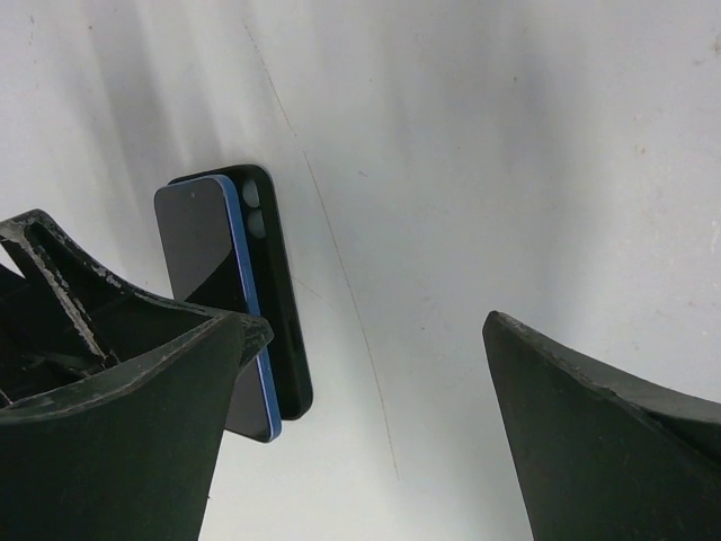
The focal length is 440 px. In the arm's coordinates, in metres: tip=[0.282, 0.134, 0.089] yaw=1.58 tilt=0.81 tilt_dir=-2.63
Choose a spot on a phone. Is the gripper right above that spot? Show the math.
Phone: at (201, 225)
Spot straight below the gripper: (433, 281)
Error right in the image ≈ -0.131 m
Error up in the image ≈ 0.023 m
Image right, in the arm's axes = (cos(yaw), sin(yaw)) = (cos(1.58), sin(1.58)) = (-0.009, 1.000)
Image up, in the arm's axes = (-sin(yaw), cos(yaw)) = (-1.000, -0.009)
Move = error right · image right + error up · image up = -0.131 · (-0.009, 1.000) + 0.023 · (-1.000, -0.009) = (-0.022, -0.131) m
Goal = tip + move = (0.282, 0.134) + (-0.022, -0.131) = (0.260, 0.003) m
Distance to move = √((-0.022)² + (-0.131)²) = 0.133 m
Lined up (within 0.02 m)? 0.133 ≥ 0.02, so no
